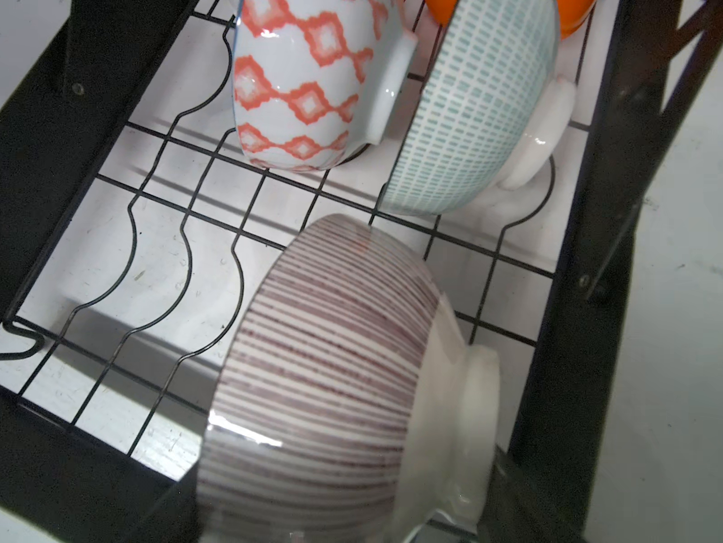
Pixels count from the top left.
Say the depth of the mint bowl seen at (471, 118). Use centimetres.
Answer: 10.2 centimetres
Along the viewing direction, how far away is the point at (176, 18) (centimetres)?
Answer: 20.2 centimetres
Could you tell me how far apart the point at (110, 285) and the mint bowl seen at (471, 118) really are (centimetres)?
Answer: 20.3 centimetres
Which is closer: the point at (250, 103), the point at (199, 290)?
Answer: the point at (250, 103)
What's the camera depth reading for the point at (354, 496) (centimetres)?
Answer: 6.6 centimetres
The point at (419, 188) — depth (centimetres)?
Answer: 12.3 centimetres
At what distance from the camera does the point at (349, 56) appear (centimetres)?
Answer: 11.2 centimetres
Find the distance between the point at (110, 285) and the camera. Use centimetres.
Answer: 17.3 centimetres
